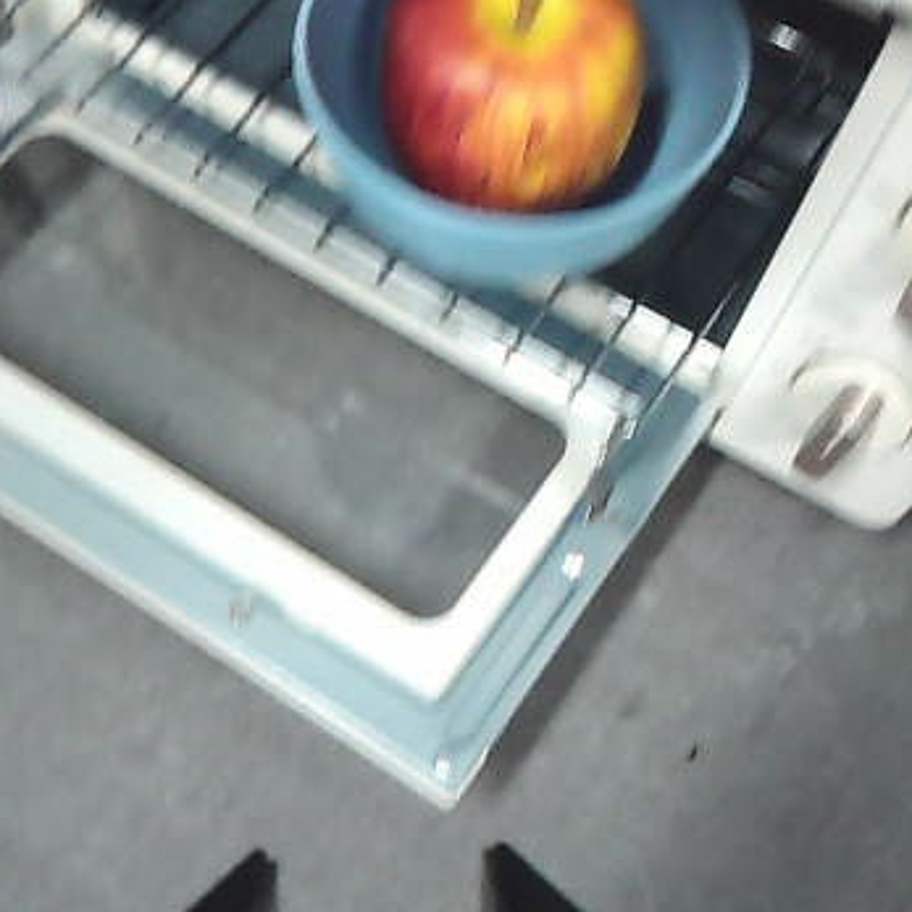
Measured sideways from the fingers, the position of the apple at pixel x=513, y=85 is 1.4 in right.
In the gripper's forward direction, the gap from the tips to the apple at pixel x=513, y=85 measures 8.9 in.
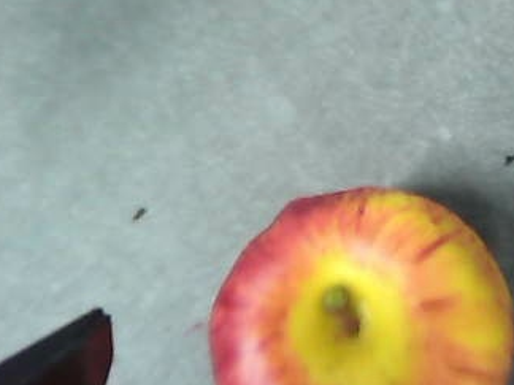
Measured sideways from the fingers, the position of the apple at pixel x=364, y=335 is 0.1 in right.
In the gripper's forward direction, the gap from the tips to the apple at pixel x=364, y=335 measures 1.0 in.
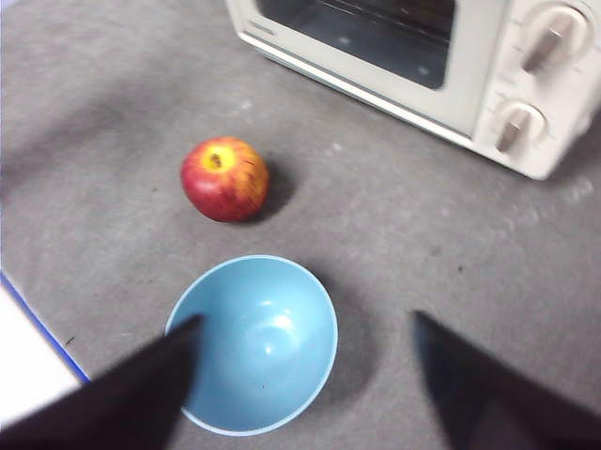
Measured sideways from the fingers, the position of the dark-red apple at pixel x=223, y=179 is 2.7 in left.
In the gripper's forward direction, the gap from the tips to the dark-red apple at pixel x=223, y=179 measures 9.2 in.
